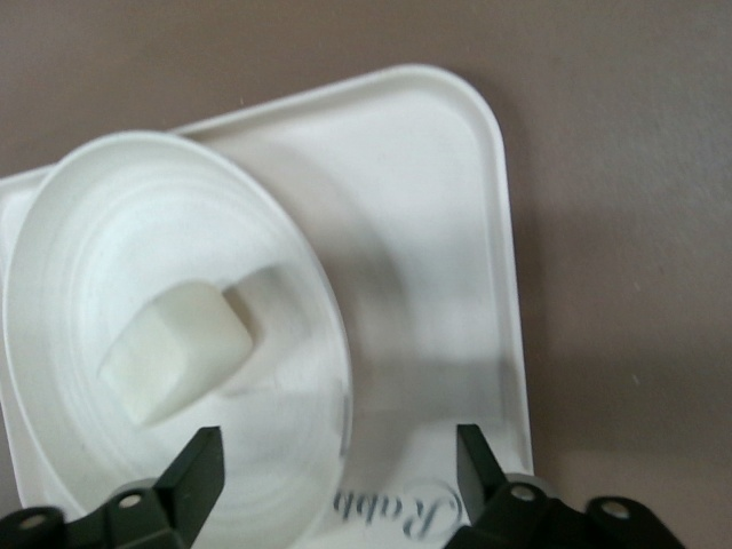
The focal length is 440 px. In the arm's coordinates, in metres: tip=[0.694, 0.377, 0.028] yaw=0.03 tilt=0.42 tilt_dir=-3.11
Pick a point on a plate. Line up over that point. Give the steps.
Plate: pixel (102, 252)
Spot straight below the gripper: (367, 410)
Error right in the picture ≈ -0.142 m
Error up in the picture ≈ 0.066 m
Picture right, in the arm's axes = (cos(yaw), sin(yaw)) = (cos(0.03), sin(0.03)) = (1.000, 0.030)
Picture up, in the arm's axes = (-sin(yaw), cos(yaw)) = (-0.030, 1.000)
Move = error right · picture right + error up · picture up = -0.142 · (1.000, 0.030) + 0.066 · (-0.030, 1.000) = (-0.144, 0.062) m
New position = tip + move = (0.694, 0.377) + (-0.144, 0.062) = (0.550, 0.439) m
Length of the move = √((-0.144)² + 0.062²) = 0.157 m
Lined up before the move (within 0.02 m)? 0.157 ≥ 0.02, so no
